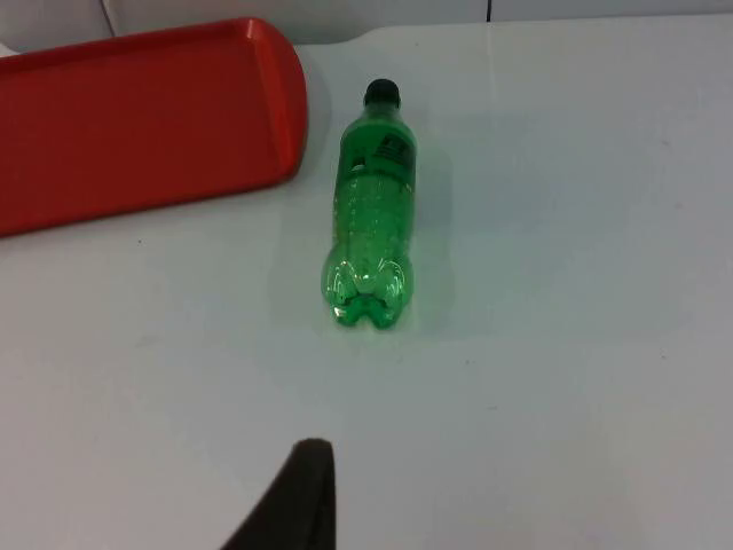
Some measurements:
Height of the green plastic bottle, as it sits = 0.060 meters
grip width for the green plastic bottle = 0.057 meters
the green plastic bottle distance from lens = 0.454 meters
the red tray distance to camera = 0.649 meters
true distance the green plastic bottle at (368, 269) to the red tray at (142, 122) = 0.319 meters
